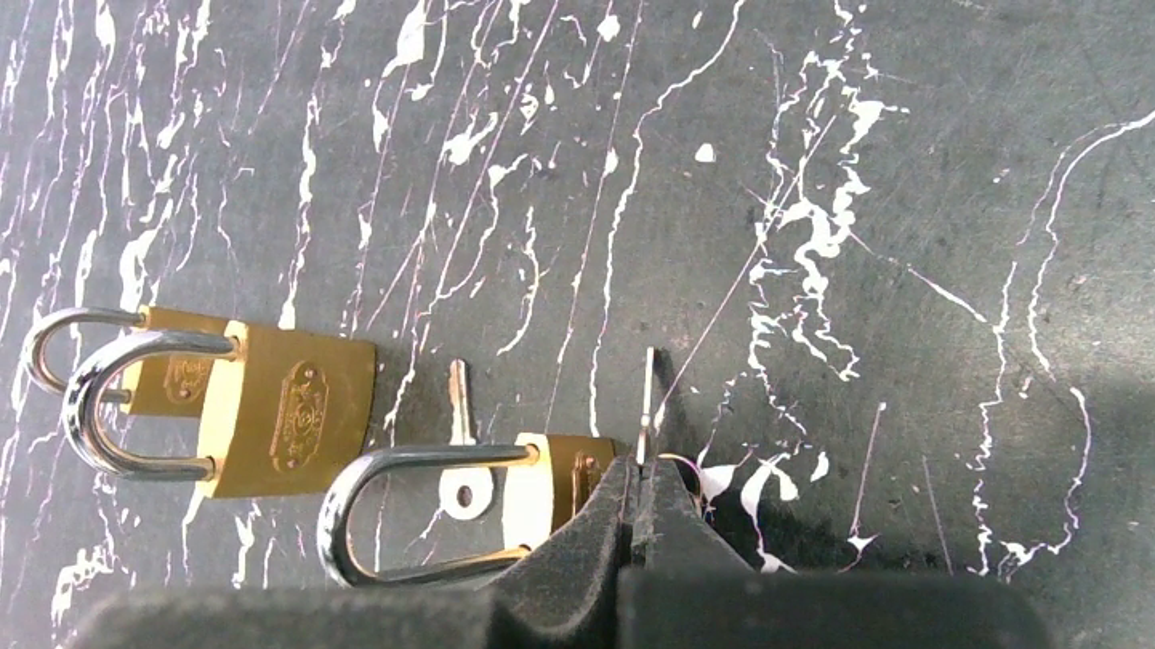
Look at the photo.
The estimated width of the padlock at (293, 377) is 46 mm.
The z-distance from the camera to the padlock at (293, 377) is 190 mm.
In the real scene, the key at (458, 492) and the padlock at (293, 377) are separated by 56 mm, point to point.
